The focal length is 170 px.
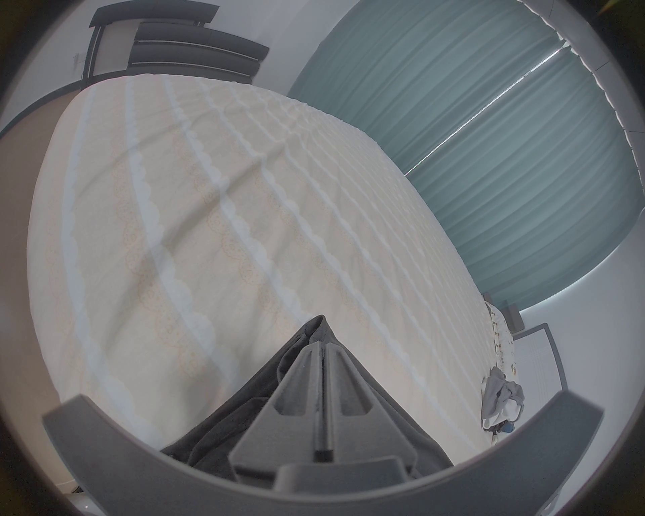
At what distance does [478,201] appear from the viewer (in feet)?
3.47

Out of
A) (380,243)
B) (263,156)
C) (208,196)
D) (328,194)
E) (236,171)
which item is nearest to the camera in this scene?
(208,196)

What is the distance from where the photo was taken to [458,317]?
1.397 feet

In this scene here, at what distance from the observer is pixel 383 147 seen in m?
1.33

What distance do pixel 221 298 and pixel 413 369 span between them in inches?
10.35

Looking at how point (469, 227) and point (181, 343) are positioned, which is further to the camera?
point (469, 227)

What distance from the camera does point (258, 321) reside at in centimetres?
13.0

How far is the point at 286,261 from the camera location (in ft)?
0.57

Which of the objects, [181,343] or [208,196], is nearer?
[181,343]

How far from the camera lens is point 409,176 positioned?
131.4 cm

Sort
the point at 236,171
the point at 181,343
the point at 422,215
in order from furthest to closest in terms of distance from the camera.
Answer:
the point at 422,215, the point at 236,171, the point at 181,343

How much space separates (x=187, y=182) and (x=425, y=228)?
0.71 meters

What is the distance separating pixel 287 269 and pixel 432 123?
1641mm

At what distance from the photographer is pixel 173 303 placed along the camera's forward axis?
0.321 ft

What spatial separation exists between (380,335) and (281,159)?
0.29m

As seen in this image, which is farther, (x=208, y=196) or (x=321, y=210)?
(x=321, y=210)

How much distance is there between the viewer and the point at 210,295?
117mm

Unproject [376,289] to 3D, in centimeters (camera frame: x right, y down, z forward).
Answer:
(7.7, 4.5, 23.9)

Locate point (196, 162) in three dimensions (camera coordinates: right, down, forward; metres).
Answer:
(-0.142, -0.108, 0.155)

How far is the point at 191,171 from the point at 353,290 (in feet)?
0.76

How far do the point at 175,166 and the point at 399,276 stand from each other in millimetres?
361

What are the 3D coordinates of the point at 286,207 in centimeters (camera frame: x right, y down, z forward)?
(-4.4, -6.3, 20.8)

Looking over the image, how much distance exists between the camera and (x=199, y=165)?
0.512ft
